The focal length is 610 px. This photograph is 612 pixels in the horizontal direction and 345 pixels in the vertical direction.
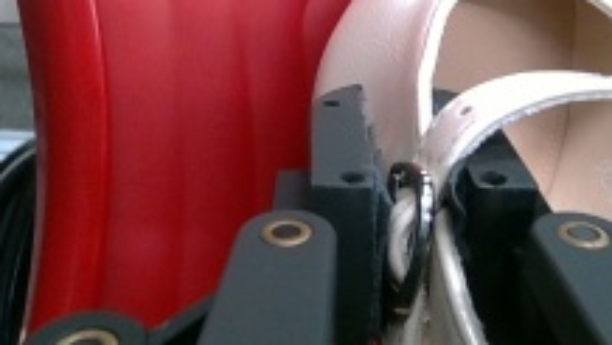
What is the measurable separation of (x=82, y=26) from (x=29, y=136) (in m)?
1.336

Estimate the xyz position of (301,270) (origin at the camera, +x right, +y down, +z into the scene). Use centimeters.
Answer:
(0.0, 1.1, 7.0)

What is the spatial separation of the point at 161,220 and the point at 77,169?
2.3cm

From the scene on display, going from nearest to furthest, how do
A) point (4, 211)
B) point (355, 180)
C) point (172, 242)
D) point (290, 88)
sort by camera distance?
1. point (355, 180)
2. point (172, 242)
3. point (290, 88)
4. point (4, 211)

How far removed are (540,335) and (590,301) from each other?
13mm

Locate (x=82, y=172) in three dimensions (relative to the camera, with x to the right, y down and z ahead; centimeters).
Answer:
(-4.8, 0.0, 13.4)

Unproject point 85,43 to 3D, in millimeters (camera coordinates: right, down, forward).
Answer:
(-48, -28, 133)

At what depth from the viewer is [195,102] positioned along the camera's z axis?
0.497 ft

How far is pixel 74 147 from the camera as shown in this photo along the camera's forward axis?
0.134m

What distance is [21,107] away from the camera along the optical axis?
138.4 centimetres

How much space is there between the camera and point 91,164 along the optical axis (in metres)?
0.135

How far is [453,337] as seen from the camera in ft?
0.264

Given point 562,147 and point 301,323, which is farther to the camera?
point 562,147

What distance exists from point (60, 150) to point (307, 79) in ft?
0.227

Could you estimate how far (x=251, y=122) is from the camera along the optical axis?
16.2 centimetres

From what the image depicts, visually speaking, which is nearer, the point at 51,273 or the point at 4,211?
the point at 51,273

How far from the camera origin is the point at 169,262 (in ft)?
0.481

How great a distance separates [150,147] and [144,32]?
0.027 m

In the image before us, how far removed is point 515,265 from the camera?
82 mm

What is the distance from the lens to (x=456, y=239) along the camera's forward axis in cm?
8.7

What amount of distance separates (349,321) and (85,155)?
7.7 centimetres

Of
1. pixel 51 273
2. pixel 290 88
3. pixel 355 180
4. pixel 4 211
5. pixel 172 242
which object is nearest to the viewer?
pixel 355 180
